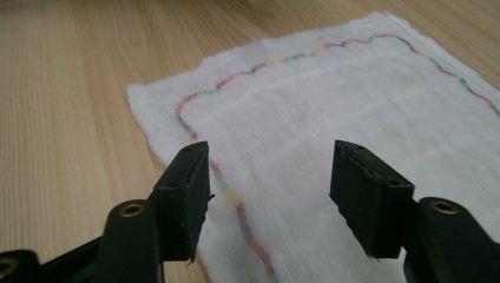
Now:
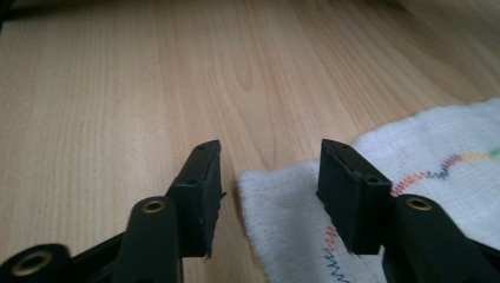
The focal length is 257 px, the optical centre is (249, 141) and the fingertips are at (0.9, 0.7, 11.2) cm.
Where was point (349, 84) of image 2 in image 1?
[205, 36]
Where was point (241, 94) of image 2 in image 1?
[132, 49]
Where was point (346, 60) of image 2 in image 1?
[204, 23]
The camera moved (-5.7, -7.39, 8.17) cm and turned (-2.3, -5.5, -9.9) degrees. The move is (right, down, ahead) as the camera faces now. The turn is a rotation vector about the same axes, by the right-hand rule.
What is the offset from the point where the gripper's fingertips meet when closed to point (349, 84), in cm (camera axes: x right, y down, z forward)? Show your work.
Match in image 1: (205, 36)
Lens distortion: small
With the camera's turn undone = (205, 36) rotated by (2.3, 5.5, 9.9) degrees = (249, 21)
Shift in x = 249 - 349 = -100 px
Pixels from centre = 249 - 249 = 0 px
Depth = (focal length · move right - pixels from centre · move ahead) / shift = (257 · (-5.7) - 0 · 8.17) / (-100) = (-1464.9 - 0) / (-100) = -1464.9 / (-100) = 14.6 cm
Right of the camera = (x - centre x) · depth / focal length = (349 - 249) · 14.6 / 257 = 5.7 cm
Down from the camera = (y - centre y) · depth / focal length = (84 - 141) · 14.6 / 257 = -3.2 cm
From the fingertips = (right, down, depth) - fingertips = (5.7, -3.2, 14.6) - (0.9, 0.7, 11.2) = (4.8, -3.9, 3.4) cm
Between the fingers? no
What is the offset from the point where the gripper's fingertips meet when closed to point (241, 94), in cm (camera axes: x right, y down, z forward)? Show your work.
Match in image 1: (132, 49)
Lens distortion: small
With the camera's turn undone = (132, 49) rotated by (2.3, 5.5, 9.9) degrees = (177, 24)
Shift in y = 24 - 94 = -70 px
Pixels from centre = 24 - 141 = -117 px
Depth = (focal length · move down - pixels from centre · move ahead) / shift = (257 · (-7.39) - (-117) · 8.17) / (-70) = (-1899.23 - (-955.89)) / (-70) = -943.34 / (-70) = 13.5 cm
Right of the camera = (x - centre x) · depth / focal length = (241 - 249) · 13.5 / 257 = -0.4 cm
Down from the camera = (y - centre y) · depth / focal length = (94 - 141) · 13.5 / 257 = -2.5 cm
From the fingertips = (right, down, depth) - fingertips = (-0.4, -2.5, 13.5) - (0.9, 0.7, 11.2) = (-1.3, -3.2, 2.3) cm
Between the fingers? no
